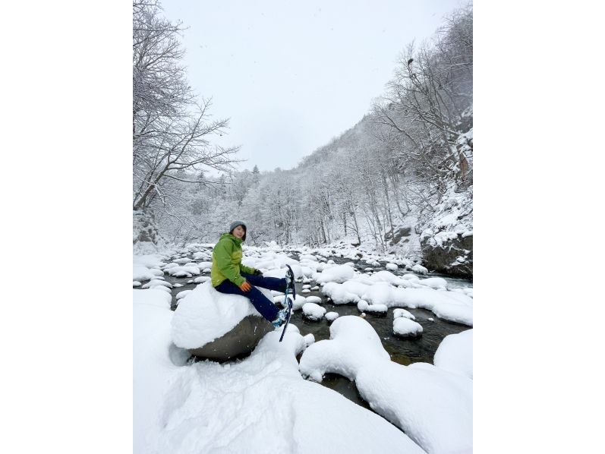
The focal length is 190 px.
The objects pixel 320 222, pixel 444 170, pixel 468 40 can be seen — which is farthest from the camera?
pixel 320 222

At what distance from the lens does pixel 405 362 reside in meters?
2.09

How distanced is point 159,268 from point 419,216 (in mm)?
8757

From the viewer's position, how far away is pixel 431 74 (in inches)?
145

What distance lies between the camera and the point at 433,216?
501 cm

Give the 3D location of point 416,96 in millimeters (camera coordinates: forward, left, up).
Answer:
(4699, -2884, 3295)

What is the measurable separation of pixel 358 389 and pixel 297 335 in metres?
0.82

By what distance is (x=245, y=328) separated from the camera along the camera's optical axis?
174 centimetres

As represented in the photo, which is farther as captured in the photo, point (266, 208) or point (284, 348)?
point (266, 208)

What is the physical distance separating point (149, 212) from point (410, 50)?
5846 mm

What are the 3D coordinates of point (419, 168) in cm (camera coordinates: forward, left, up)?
(472, -297, 148)

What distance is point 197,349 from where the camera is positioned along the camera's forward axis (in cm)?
163

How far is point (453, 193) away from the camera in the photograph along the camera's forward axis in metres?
3.25

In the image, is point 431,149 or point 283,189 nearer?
point 431,149

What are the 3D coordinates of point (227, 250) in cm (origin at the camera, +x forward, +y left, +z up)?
(180, 73, -23)

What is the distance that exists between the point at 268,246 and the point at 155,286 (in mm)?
7104

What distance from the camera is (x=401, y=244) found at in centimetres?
862

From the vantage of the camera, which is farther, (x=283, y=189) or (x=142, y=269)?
(x=283, y=189)

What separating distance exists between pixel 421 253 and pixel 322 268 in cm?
327

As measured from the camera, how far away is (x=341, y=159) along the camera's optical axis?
1191cm

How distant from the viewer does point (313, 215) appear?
39.2 feet

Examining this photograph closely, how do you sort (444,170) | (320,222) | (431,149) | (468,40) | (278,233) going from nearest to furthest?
(468,40) < (444,170) < (431,149) < (278,233) < (320,222)

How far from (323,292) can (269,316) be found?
2334 millimetres
